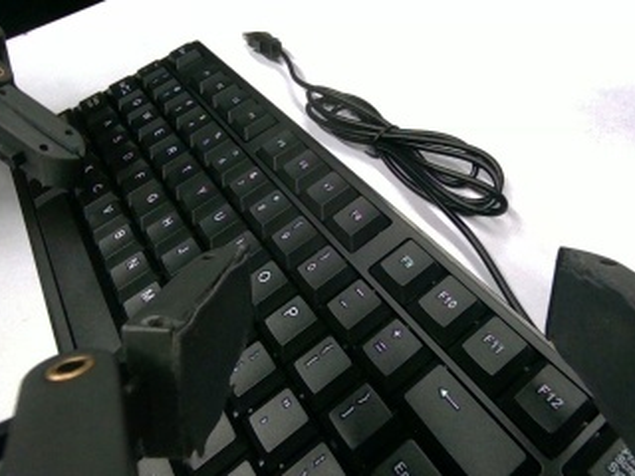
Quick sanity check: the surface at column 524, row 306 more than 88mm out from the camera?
yes

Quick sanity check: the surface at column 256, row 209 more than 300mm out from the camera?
no

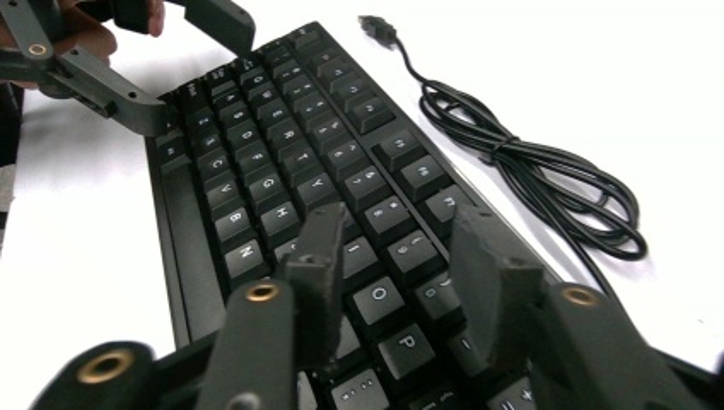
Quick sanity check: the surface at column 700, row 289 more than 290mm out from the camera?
no

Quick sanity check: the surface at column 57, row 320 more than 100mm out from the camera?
yes

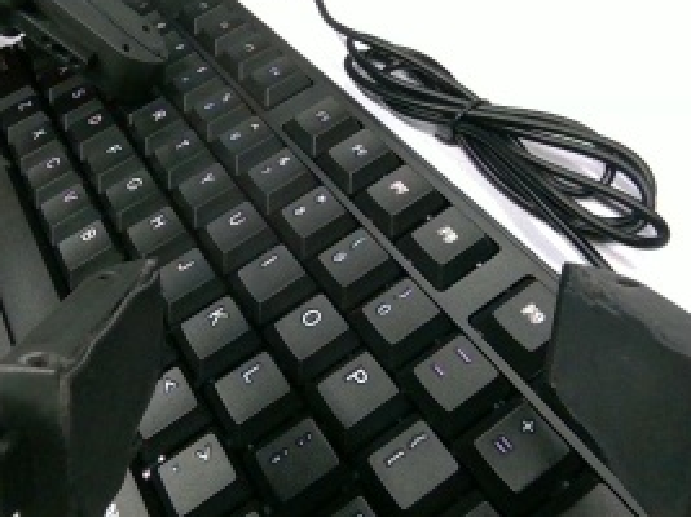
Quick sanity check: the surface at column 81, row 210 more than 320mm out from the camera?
no

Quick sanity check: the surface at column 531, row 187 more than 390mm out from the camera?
no

